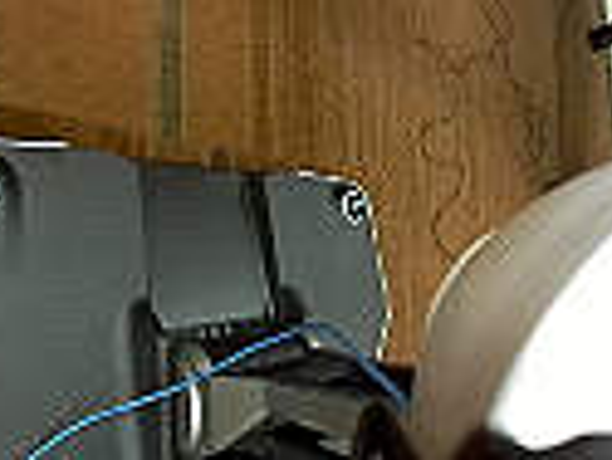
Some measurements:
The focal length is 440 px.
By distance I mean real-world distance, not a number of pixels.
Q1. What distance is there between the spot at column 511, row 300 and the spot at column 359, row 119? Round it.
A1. 113 cm

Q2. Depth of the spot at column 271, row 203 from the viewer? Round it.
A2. 68 cm

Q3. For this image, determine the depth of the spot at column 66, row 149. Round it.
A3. 49 cm

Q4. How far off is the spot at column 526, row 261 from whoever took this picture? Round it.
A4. 11 cm

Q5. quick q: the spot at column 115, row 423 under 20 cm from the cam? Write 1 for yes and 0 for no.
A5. 0

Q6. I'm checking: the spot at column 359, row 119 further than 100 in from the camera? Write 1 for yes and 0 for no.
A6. 0

